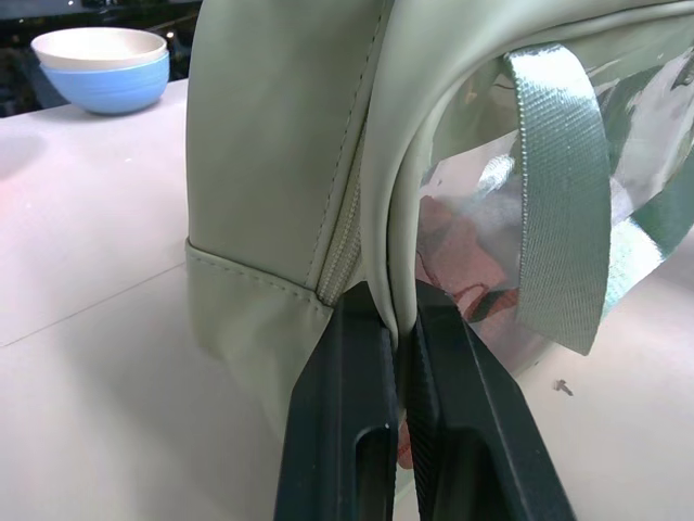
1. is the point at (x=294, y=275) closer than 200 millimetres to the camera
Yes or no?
yes
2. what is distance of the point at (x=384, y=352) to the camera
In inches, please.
2.6
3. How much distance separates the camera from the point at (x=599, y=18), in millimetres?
81
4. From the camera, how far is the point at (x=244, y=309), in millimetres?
139
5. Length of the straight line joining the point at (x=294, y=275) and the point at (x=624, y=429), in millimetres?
156
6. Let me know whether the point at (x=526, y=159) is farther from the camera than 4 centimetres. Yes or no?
yes
